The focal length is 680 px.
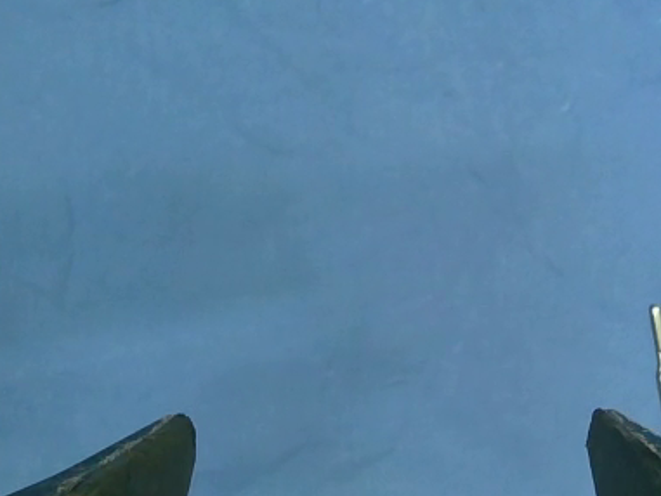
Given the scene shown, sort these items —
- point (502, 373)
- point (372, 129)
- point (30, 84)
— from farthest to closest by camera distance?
point (502, 373), point (372, 129), point (30, 84)

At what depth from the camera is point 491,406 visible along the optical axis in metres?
0.28

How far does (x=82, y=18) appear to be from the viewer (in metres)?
0.24

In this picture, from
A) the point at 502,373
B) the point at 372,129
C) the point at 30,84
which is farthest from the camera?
the point at 502,373

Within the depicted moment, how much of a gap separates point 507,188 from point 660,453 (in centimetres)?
18.0

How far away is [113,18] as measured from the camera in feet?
0.78

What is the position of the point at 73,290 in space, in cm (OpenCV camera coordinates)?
(-8.7, 1.5, 24.6)

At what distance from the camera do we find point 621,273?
28.6 centimetres

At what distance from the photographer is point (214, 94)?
0.25 metres

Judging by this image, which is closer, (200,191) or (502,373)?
(200,191)

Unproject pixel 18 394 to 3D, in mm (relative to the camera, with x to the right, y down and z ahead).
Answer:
(-107, 51, 247)

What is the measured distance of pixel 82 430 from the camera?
0.25 meters

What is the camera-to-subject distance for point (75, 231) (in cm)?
24.4

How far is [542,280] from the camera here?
0.915 feet

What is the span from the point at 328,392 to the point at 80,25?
0.15m

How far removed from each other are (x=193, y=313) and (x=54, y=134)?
0.243 ft

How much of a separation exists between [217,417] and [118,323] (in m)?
0.05

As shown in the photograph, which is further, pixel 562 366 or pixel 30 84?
pixel 562 366

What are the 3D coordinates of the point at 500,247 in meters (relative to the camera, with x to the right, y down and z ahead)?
(0.070, 0.000, 0.274)

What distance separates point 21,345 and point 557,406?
214mm

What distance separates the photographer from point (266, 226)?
256 mm

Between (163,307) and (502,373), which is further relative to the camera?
(502,373)

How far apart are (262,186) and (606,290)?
154 millimetres
